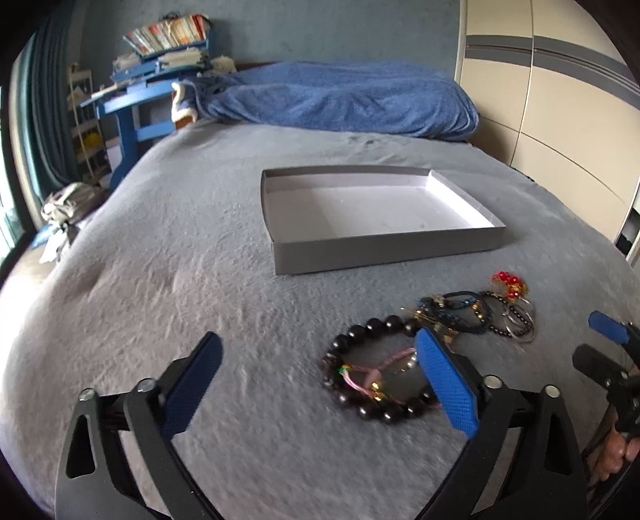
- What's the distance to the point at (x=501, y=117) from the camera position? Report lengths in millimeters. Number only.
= 1131
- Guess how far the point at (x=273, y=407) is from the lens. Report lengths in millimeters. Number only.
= 129
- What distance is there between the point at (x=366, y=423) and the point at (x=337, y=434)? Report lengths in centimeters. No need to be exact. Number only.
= 2
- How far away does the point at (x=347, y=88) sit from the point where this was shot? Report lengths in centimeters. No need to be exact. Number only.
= 89
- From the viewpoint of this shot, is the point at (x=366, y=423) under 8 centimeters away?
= No
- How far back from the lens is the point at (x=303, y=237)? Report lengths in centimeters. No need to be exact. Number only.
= 26
